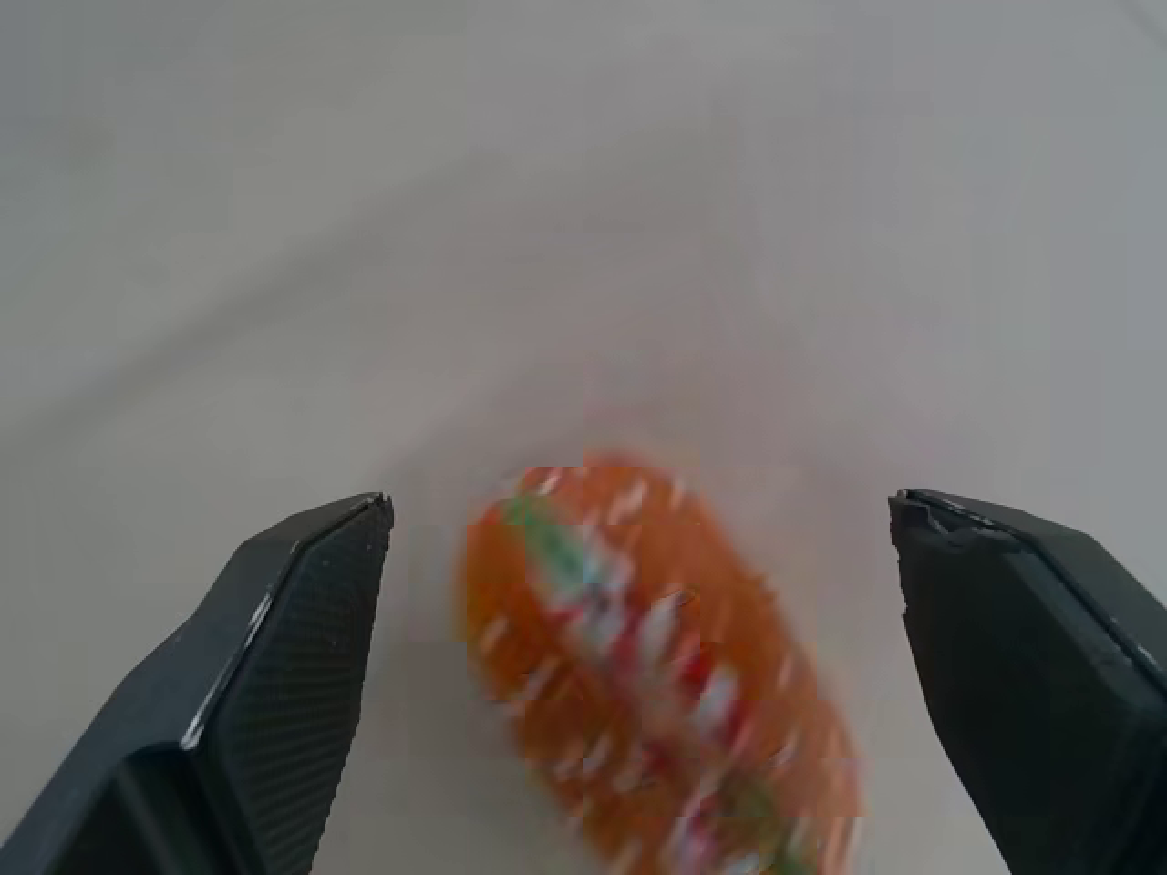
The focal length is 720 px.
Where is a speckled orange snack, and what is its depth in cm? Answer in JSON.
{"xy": [646, 664], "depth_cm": 9.8}
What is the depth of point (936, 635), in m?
0.08
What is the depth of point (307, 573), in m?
0.07
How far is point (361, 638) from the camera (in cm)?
8.9
